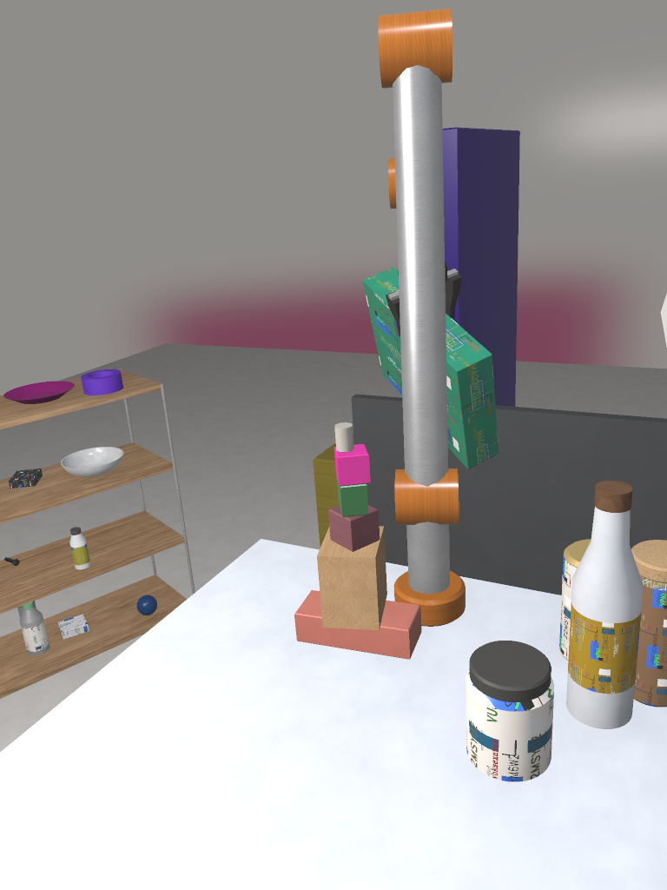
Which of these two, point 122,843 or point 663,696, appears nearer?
point 122,843

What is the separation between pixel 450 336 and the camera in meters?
1.069

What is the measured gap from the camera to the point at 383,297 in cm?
117.0

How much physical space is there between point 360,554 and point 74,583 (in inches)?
64.88

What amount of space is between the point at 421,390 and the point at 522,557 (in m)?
0.613

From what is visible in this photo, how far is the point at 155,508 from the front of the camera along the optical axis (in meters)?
3.294

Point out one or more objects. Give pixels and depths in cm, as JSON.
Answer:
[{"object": "jar", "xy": [509, 711], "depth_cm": 60.3}, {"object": "block", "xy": [353, 584], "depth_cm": 77.9}]

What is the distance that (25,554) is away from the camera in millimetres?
2357

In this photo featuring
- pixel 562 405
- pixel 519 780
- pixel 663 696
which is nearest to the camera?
pixel 519 780

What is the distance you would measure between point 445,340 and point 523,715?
15.06 inches

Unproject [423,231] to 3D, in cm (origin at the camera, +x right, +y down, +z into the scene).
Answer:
(9.1, -21.6, 74.9)

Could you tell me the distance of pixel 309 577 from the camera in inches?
38.60

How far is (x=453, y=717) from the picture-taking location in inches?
28.12

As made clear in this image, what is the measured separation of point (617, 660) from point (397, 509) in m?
0.270

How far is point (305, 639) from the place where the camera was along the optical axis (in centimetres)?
84.2

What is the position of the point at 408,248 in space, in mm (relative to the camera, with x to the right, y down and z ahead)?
(77, -201, 758)

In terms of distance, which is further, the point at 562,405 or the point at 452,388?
the point at 562,405

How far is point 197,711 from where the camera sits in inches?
29.43
